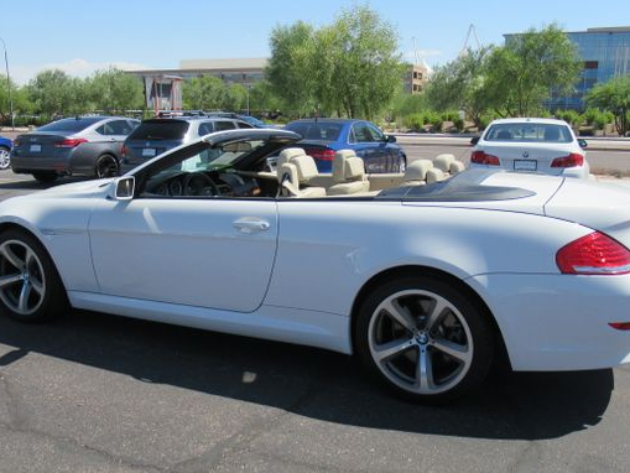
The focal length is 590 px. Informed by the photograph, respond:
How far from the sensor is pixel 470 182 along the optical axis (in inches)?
140

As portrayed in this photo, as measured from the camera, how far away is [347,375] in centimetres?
360

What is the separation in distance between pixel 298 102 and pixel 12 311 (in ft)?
170

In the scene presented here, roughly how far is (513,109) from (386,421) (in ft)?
177

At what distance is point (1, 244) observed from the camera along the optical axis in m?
4.38

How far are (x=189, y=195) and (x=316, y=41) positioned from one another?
29.5 metres

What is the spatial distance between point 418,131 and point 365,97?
31509 mm

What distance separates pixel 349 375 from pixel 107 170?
11.1 metres

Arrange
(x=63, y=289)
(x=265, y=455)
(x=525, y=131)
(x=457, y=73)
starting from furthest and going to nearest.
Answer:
(x=457, y=73) > (x=525, y=131) > (x=63, y=289) > (x=265, y=455)

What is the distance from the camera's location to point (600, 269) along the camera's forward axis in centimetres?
279

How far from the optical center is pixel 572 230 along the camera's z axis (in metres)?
2.84

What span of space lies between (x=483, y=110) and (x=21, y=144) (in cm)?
5045

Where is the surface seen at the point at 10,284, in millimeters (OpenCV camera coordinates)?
(-2262, 352, 4419)

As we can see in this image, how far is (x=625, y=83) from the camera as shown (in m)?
58.1

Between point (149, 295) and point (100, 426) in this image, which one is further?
point (149, 295)

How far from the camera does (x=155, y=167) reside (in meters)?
4.00

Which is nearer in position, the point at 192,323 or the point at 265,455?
the point at 265,455

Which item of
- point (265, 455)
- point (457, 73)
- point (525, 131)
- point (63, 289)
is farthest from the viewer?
point (457, 73)

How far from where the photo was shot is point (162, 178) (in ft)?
13.7

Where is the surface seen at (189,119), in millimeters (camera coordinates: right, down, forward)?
(-2375, -2225, 11165)

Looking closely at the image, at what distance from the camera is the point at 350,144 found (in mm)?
10577

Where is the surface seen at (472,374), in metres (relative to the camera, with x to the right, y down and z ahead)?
(0.80, 0.70, 3.03)
